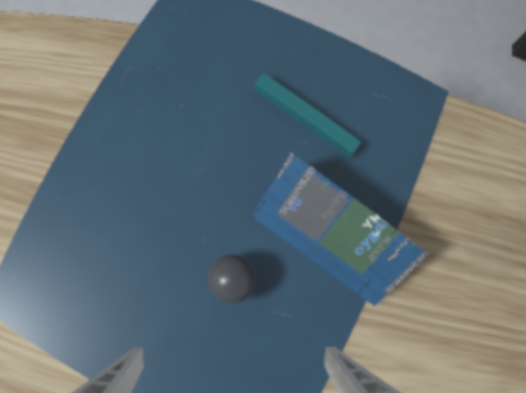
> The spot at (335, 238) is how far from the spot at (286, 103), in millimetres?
128 millimetres
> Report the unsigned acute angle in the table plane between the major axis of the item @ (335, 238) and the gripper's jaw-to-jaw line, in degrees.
37 deg
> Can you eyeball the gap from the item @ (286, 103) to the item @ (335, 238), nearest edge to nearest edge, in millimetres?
46 millimetres
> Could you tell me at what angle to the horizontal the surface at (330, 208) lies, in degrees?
45 deg
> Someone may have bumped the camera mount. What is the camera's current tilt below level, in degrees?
77 deg
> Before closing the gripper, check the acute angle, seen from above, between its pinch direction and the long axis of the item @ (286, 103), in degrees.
38 deg
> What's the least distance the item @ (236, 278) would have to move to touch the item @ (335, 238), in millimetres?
37 millimetres
